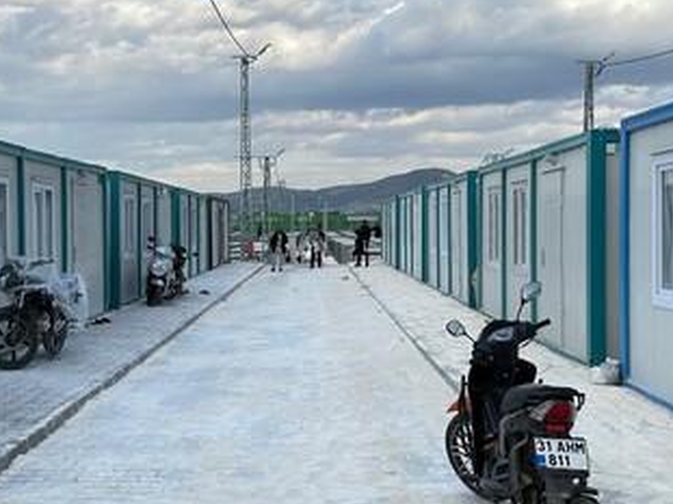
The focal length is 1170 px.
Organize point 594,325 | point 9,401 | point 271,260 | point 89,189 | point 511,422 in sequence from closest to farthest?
point 511,422 < point 9,401 < point 594,325 < point 89,189 < point 271,260

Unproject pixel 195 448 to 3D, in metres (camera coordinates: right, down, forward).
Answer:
(-1.09, 1.52, 9.05)

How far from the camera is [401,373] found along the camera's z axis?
44.7 feet

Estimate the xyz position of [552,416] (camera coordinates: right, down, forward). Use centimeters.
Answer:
(108, 82, 583)

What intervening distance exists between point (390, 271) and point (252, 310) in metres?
17.8

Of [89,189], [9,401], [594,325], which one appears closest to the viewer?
[9,401]

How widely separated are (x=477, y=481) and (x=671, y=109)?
463 centimetres

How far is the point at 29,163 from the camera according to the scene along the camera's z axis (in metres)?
16.0

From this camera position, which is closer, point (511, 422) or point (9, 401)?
point (511, 422)

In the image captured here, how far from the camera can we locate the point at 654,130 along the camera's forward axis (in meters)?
10.9

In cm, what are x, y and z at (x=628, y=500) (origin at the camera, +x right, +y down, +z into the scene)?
(173, 148, 695)

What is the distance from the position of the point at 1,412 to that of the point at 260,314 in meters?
12.3

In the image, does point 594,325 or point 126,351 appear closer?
point 594,325

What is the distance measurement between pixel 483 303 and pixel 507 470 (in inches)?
604

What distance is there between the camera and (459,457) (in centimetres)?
743

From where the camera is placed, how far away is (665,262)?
10.8 meters

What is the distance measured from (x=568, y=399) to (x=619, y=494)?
4.90ft

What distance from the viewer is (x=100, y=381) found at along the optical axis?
40.6 feet

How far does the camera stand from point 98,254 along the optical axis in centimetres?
2075

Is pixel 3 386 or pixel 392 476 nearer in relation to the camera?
pixel 392 476

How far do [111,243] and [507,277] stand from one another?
7.84 metres

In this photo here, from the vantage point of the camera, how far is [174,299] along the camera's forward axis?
1007 inches

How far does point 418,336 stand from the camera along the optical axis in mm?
17106
